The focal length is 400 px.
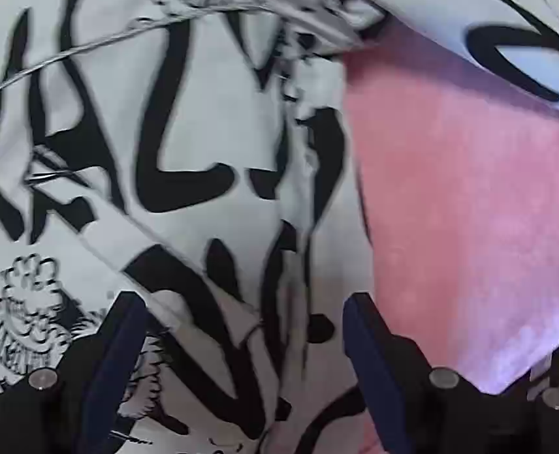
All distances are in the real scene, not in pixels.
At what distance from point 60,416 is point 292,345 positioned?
14.3cm

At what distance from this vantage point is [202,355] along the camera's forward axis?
0.189 meters

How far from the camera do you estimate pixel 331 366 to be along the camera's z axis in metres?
0.196

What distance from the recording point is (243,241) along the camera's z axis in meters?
0.195

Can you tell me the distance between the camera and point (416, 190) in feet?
0.724

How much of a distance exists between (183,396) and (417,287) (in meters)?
0.142

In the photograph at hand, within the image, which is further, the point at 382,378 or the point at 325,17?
the point at 325,17

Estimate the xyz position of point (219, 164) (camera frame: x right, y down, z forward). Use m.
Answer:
(-0.029, -0.030, 0.193)

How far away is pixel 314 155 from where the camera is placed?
0.200 metres

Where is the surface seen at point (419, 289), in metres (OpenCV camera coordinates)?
(0.082, 0.037, 0.223)

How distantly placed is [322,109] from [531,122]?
14.9cm

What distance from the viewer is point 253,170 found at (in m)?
0.195

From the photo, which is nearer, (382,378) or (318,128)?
(382,378)

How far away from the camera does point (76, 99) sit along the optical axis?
181mm

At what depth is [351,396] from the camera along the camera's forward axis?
0.643 ft

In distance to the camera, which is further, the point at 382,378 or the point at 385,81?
the point at 385,81

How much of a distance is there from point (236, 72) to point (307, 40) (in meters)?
0.043

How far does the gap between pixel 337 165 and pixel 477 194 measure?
0.309ft

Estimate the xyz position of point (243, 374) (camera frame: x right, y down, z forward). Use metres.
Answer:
(-0.017, 0.075, 0.194)

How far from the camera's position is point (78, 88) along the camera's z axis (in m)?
0.180
